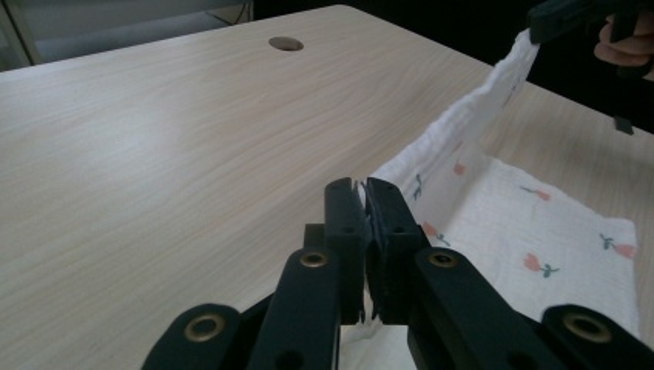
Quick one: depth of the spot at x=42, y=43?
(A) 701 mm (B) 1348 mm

B

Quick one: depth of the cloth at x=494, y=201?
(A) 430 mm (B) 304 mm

B

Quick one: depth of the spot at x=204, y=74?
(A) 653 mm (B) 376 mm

B

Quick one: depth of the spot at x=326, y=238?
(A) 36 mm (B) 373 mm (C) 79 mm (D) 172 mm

C

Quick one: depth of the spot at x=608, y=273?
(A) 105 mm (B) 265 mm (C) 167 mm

B

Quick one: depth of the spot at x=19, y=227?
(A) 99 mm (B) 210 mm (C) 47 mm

B

